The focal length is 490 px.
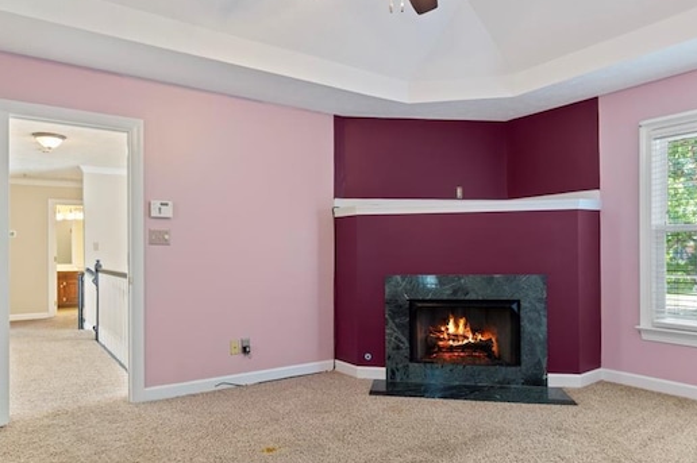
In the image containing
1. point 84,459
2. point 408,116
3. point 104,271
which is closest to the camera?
point 84,459

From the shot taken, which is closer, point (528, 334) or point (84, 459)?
point (84, 459)

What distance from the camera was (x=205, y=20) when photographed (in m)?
3.21

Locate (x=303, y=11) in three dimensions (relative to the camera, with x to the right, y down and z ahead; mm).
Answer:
(-314, -1511, 3333)

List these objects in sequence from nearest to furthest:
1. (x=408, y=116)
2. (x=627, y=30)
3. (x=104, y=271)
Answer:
1. (x=627, y=30)
2. (x=408, y=116)
3. (x=104, y=271)

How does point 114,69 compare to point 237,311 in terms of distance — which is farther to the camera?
point 237,311

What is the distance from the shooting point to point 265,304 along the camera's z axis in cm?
423

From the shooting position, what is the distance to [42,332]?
22.0 feet

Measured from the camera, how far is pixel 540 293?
402 cm

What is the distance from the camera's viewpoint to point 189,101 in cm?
388

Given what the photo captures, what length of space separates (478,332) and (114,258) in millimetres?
5654

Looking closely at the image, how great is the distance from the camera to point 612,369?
4.12 meters

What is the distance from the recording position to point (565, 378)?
13.1 ft

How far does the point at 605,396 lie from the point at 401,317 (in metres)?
1.63

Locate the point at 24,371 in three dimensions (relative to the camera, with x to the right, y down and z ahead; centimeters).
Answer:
(-307, 133, 451)

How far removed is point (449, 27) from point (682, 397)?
3.32 meters

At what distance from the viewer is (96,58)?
128 inches

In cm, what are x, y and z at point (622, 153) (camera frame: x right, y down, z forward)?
(227, -65, 410)

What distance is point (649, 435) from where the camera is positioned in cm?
295

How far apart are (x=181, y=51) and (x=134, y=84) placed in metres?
0.69

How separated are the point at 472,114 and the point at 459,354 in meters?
2.28

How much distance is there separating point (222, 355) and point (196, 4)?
264 centimetres

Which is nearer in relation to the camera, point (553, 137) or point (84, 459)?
point (84, 459)
